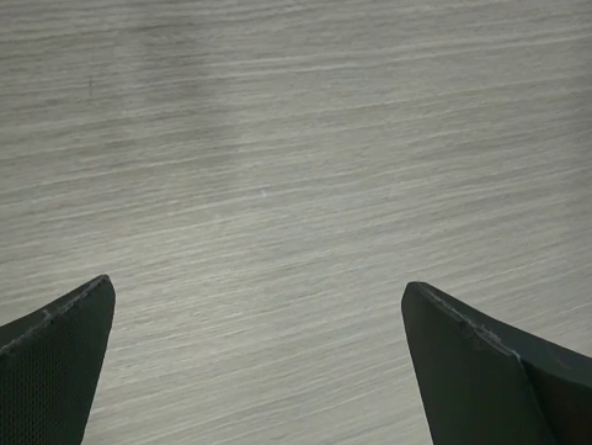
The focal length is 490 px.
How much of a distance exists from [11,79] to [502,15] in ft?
0.919

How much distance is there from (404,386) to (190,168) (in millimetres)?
228

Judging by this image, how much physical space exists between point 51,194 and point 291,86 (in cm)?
13.8

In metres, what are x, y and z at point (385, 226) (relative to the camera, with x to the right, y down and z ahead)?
(0.058, 0.002, 0.315)

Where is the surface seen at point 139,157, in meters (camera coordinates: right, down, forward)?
(-0.082, -0.034, 0.249)

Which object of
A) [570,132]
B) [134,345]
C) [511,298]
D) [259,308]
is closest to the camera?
[134,345]

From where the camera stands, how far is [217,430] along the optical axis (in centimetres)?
31.4

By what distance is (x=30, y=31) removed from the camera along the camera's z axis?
0.708 ft

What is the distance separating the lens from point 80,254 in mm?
252

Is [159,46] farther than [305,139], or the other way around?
[305,139]

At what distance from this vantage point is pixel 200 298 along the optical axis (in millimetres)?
283

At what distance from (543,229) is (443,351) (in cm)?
29.0

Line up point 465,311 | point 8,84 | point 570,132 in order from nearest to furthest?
point 465,311
point 8,84
point 570,132

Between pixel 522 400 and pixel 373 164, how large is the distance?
226mm

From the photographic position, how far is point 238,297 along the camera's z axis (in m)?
0.292

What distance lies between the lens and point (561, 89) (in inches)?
13.20

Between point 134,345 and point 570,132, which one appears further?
point 570,132

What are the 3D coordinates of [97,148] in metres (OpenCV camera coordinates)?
(-0.100, -0.037, 0.240)

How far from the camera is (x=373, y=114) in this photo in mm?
290

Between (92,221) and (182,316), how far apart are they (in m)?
0.076

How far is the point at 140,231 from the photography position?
260 mm

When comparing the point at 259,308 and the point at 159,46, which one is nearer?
the point at 159,46

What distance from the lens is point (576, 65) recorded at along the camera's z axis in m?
0.334
